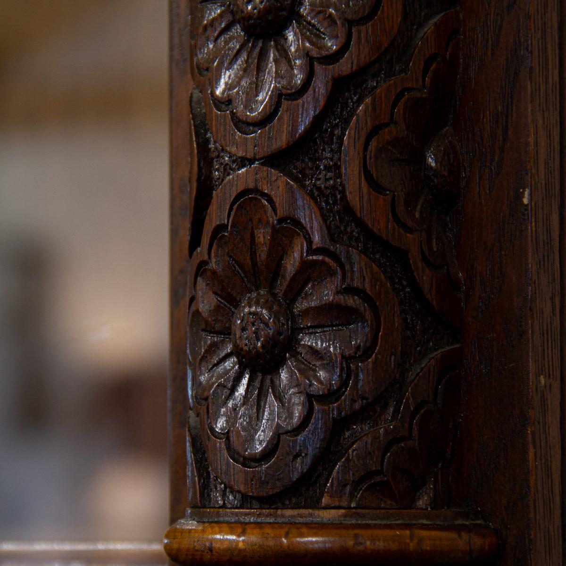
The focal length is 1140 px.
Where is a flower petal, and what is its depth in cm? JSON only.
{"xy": [251, 241], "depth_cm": 26.4}
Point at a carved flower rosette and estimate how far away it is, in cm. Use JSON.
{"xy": [281, 331], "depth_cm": 25.6}
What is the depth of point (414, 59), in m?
0.26
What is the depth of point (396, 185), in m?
0.26
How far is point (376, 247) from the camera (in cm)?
25.7
